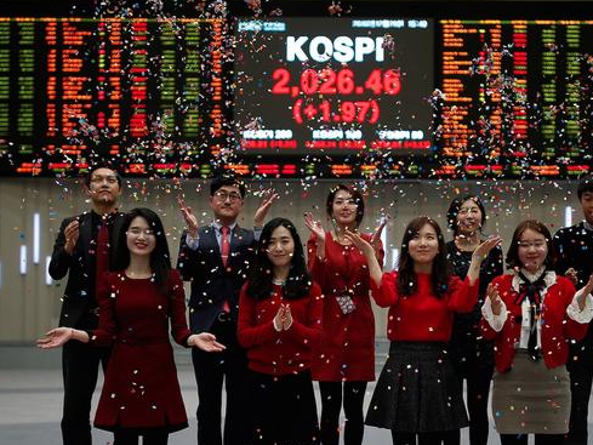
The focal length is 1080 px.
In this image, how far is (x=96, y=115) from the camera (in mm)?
13625

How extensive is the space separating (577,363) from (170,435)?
3.78m

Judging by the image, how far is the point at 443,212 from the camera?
15024mm

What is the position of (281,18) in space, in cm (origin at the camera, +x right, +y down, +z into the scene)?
(-18, -251, 1339)

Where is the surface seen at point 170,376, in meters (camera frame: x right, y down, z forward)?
(-0.60, 0.74, 5.19)

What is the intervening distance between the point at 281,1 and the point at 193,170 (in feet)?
7.83

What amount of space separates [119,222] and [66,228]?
1.90 feet

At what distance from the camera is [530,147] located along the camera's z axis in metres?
13.3

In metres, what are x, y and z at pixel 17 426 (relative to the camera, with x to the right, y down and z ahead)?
(-2.28, 1.67, 8.89)

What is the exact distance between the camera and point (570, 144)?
43.6 ft

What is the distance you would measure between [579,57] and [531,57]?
24.7 inches

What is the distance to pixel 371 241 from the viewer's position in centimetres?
580

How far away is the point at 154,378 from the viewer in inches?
202

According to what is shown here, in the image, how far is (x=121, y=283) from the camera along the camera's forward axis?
5176 mm

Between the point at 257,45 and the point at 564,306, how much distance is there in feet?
28.5

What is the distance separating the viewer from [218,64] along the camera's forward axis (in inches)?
526

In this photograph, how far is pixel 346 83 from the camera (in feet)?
43.2

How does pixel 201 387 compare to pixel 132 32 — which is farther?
pixel 132 32

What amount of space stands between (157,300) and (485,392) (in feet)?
6.05

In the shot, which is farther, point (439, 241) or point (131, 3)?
point (131, 3)
